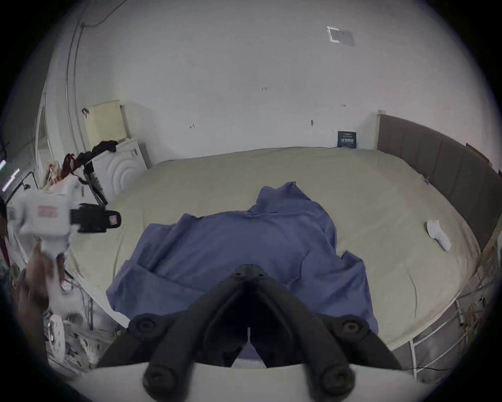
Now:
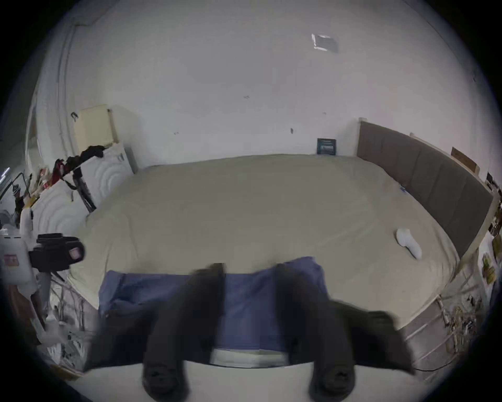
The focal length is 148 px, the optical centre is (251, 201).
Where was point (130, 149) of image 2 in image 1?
[143, 144]
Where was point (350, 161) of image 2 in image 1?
[372, 153]
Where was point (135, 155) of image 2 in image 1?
[148, 150]
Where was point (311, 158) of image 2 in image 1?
[333, 151]
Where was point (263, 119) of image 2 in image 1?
[282, 111]
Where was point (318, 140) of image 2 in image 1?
[339, 132]
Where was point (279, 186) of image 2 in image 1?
[305, 177]
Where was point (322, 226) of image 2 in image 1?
[356, 217]
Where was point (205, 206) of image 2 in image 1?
[227, 197]
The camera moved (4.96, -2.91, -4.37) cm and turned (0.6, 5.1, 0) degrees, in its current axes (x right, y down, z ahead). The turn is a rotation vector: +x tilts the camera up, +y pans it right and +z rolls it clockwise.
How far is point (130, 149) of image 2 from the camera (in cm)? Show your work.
Match in image 1: (143, 144)
Lens distortion: too large to triangulate
Estimated depth: about 119.2 cm
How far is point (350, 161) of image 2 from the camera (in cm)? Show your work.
Match in image 1: (372, 153)
Lens distortion: too large to triangulate
Estimated depth: about 89.1 cm
